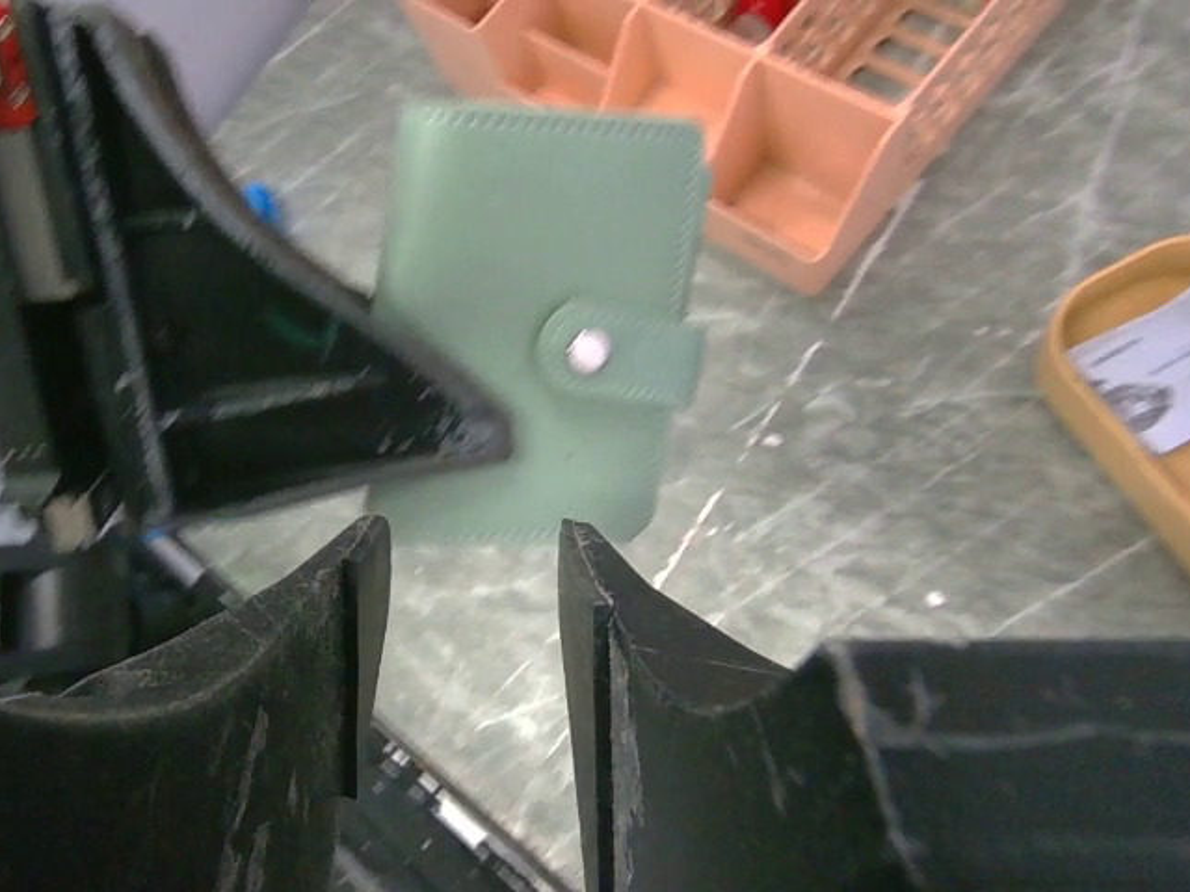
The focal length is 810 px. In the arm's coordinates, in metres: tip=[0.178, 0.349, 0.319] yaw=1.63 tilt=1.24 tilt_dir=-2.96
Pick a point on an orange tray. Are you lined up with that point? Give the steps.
Orange tray: pixel (832, 106)
Spot straight below the gripper: (685, 671)
Gap right in the image ≈ 0.104 m
Gap up in the image ≈ 0.269 m
Image right, in the arm's axes = (cos(yaw), sin(yaw)) = (cos(1.63), sin(1.63)) = (-0.059, 0.998)
Image up, in the arm's axes = (-sin(yaw), cos(yaw)) = (-0.998, -0.059)
Move = gap right × image right + gap up × image up = 0.104 × (-0.059, 0.998) + 0.269 × (-0.998, -0.059) = (-0.275, 0.088) m
New position = tip + move = (0.178, 0.349) + (-0.275, 0.088) = (-0.097, 0.437) m
Length of the move = √((-0.275)² + 0.088²) = 0.289 m
Lined up (within 0.02 m)? 0.289 ≥ 0.02, so no
